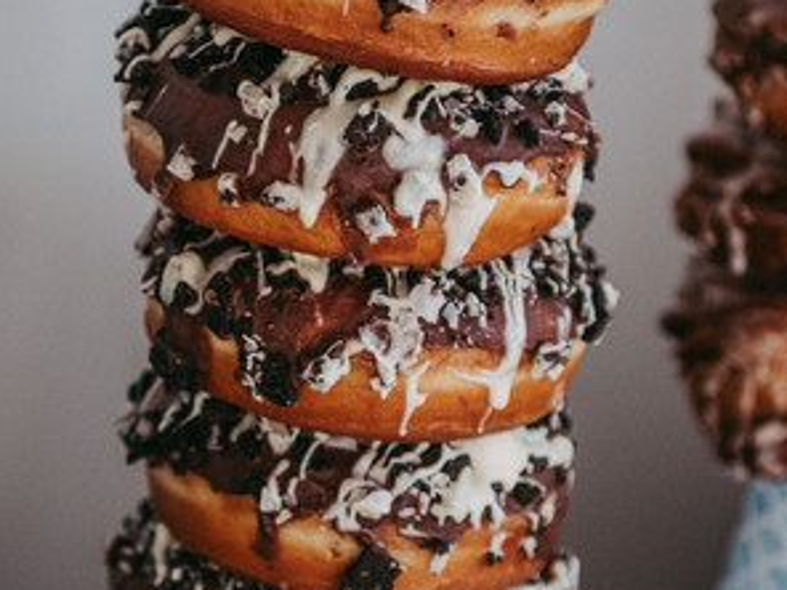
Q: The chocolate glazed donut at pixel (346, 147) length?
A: close to 3.5 inches
